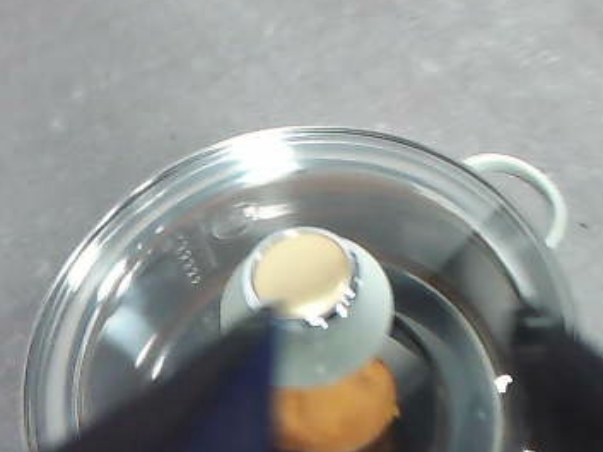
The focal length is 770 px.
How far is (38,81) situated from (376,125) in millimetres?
272

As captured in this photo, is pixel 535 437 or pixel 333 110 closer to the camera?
pixel 535 437

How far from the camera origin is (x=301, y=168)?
1.354 ft

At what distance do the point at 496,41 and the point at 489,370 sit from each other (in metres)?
0.32

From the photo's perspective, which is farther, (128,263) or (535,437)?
(128,263)

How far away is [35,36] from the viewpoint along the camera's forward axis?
66.6 cm

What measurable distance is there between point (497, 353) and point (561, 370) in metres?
0.32

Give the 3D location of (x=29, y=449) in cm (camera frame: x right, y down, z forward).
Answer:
(-11.1, 9.2, 34.7)

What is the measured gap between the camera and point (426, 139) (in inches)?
22.63

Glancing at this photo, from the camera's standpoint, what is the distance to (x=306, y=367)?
309 mm

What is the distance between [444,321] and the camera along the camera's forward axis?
0.42 meters

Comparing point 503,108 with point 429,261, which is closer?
point 429,261

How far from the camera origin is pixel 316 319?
298mm

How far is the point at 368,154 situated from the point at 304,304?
0.434 feet

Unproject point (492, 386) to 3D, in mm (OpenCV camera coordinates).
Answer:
(101, 85, 409)

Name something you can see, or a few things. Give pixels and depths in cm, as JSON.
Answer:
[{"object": "knob", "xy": [310, 301], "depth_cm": 29.8}]

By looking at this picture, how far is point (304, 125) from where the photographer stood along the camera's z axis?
23.30 inches

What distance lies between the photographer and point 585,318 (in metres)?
0.49
